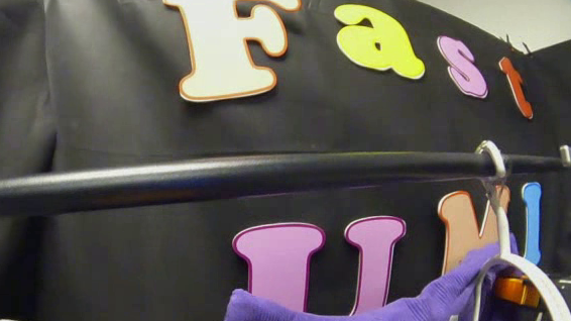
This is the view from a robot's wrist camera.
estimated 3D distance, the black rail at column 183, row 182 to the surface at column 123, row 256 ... 38.2 centimeters
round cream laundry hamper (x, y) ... Not in frame
